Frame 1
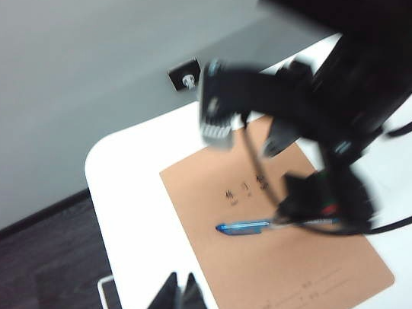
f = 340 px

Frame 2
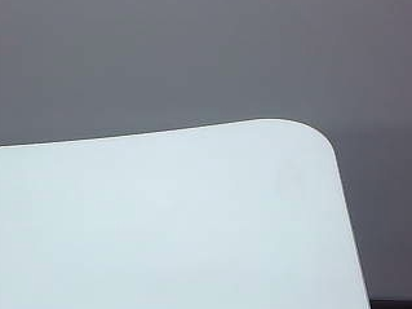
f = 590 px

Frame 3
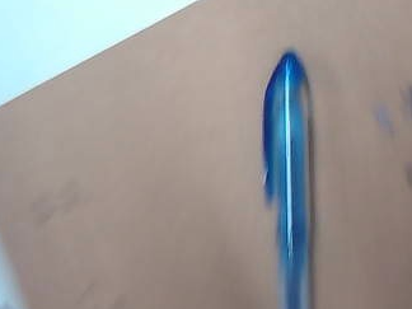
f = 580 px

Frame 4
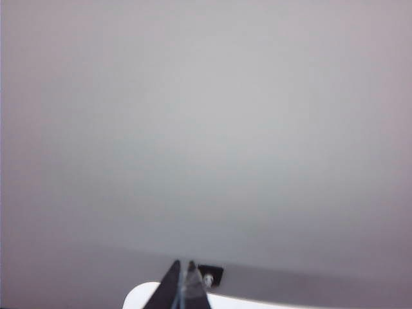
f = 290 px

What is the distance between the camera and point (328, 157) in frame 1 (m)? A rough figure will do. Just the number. 0.23
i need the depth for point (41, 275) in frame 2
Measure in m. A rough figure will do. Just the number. 0.37
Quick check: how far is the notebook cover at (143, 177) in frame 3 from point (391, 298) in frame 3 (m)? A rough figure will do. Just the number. 0.10
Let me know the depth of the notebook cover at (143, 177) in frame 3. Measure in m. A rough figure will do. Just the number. 0.23
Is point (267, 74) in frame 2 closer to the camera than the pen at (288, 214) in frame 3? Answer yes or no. no
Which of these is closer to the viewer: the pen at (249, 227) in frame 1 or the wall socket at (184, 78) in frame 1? pen
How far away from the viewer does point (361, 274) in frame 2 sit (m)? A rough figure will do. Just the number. 0.35
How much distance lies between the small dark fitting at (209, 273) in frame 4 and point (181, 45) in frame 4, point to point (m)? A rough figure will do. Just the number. 0.71
